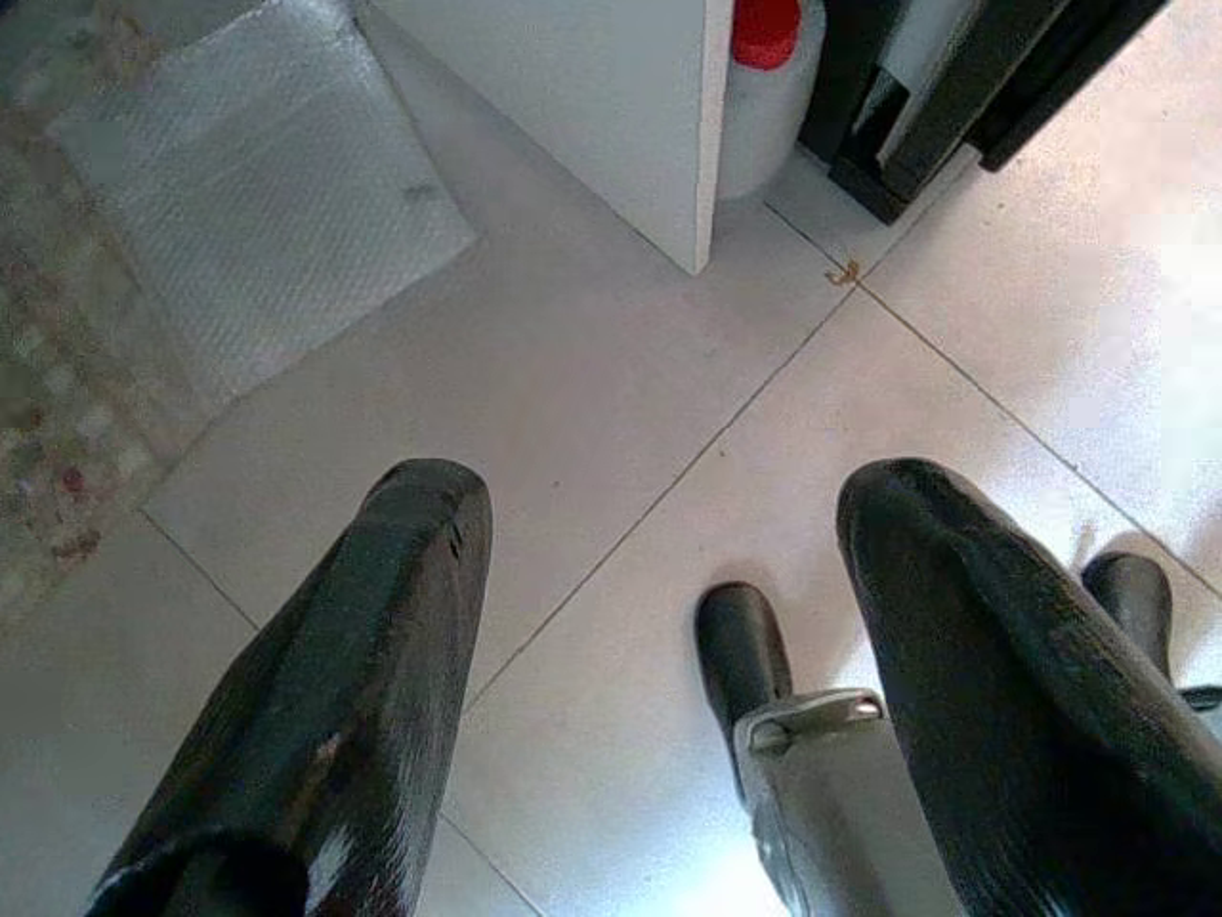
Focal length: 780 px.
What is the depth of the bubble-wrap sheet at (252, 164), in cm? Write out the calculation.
True size ≈ 29.3 cm
Edge pixels: (187, 49), (345, 326)
Size in the image = sqrt((345 - 187)^2 + (326 - 49)^2) = 319 px
Distance from the camera = focal length * true size / size in the image = 780 * 29.3 / 319 = 71.6 cm
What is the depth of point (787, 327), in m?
0.652
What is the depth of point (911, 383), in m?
0.642
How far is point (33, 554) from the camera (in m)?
0.696
